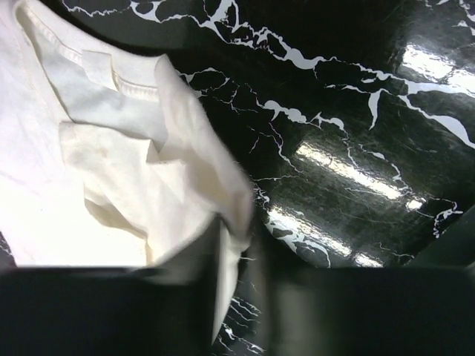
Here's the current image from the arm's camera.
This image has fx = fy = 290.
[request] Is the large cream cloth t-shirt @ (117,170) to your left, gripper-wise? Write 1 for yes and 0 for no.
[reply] 1
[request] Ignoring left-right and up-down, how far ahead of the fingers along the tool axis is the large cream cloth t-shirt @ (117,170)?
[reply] Close to 101 mm.
